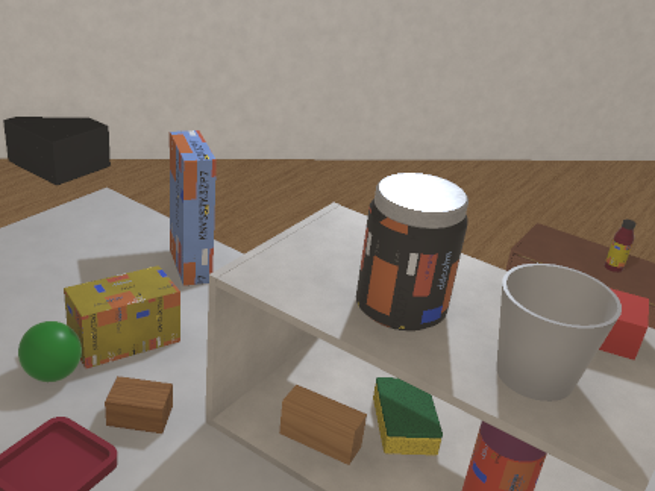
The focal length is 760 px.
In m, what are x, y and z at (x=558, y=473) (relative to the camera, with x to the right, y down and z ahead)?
(0.233, 0.231, 0.772)

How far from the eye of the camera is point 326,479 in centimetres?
72.9

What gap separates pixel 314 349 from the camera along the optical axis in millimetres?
904

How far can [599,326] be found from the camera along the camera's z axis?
1.793 ft

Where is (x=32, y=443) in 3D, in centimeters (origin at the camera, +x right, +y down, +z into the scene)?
(-29.2, 19.6, 72.8)

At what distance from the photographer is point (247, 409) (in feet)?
2.625

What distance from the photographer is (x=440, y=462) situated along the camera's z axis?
2.512 feet

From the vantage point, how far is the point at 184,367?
0.862 metres

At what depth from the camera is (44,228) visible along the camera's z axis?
1100 mm

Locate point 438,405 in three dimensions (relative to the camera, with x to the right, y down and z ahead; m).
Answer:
(0.123, 0.178, 0.842)

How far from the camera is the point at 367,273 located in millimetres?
644

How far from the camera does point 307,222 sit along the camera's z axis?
31.74 inches

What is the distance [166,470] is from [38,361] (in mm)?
183
